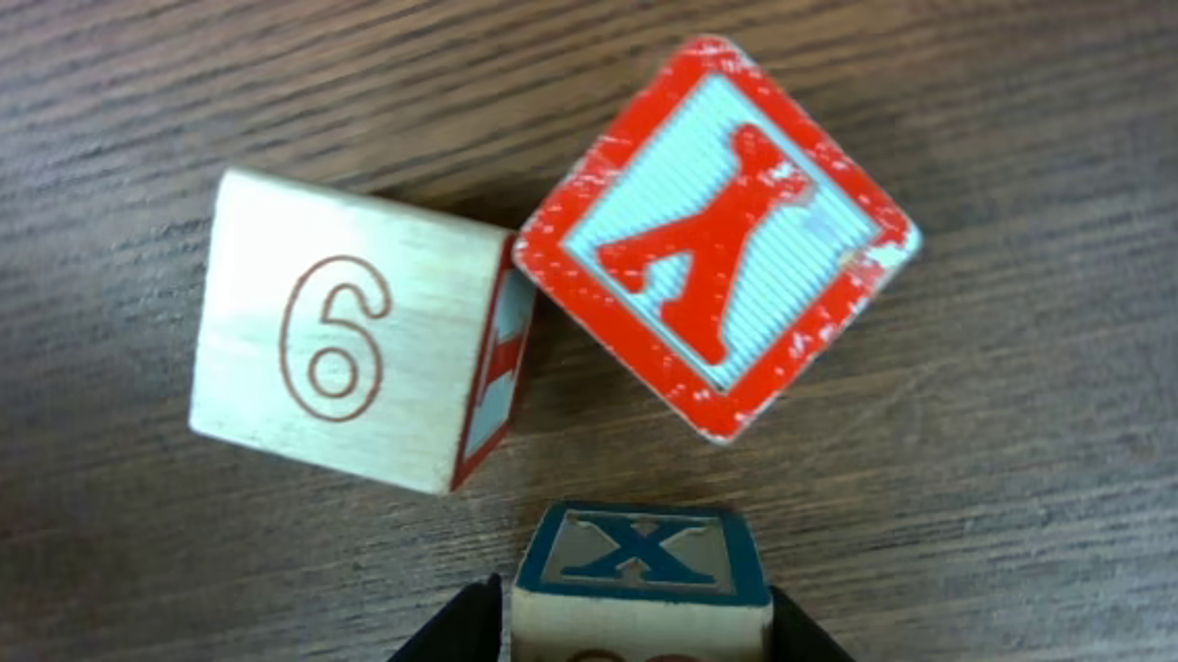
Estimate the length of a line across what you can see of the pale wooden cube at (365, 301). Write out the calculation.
Real size ≈ 2.9 cm
Edge pixels: (330, 467), (386, 202)
Size in the image = √((386 - 330)² + (467 - 202)²) = 271 px
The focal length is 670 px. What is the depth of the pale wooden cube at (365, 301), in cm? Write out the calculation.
Distance from the camera = focal length · real size / size in the image = 670 · 2.9 / 271 = 7.2 cm
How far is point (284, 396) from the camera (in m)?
0.072
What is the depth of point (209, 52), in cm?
9.6
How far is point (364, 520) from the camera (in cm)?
10.6
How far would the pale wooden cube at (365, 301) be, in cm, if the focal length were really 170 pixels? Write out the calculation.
Distance from the camera = focal length · real size / size in the image = 170 · 2.9 / 271 = 1.8 cm
